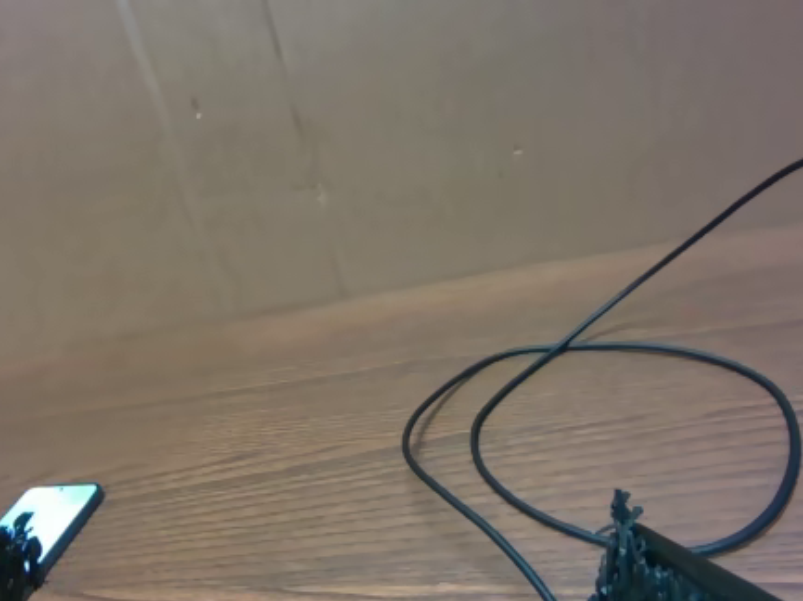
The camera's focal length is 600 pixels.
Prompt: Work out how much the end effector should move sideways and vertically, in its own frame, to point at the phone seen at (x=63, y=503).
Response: Left 18.9 cm, down 23.1 cm

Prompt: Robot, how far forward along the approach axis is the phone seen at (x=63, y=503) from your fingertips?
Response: Roughly 27.9 cm

